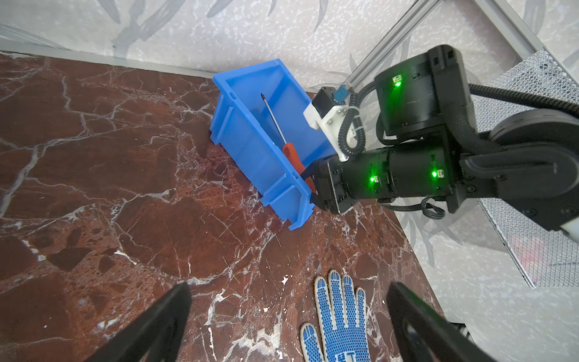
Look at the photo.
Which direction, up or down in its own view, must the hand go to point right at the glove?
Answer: down
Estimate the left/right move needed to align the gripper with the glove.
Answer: right 9.9 cm
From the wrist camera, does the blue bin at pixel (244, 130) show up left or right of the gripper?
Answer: left
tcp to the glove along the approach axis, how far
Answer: 15.6 cm
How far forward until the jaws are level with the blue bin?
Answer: 24.8 cm
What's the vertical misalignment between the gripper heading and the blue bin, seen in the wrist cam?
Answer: up 1.2 cm
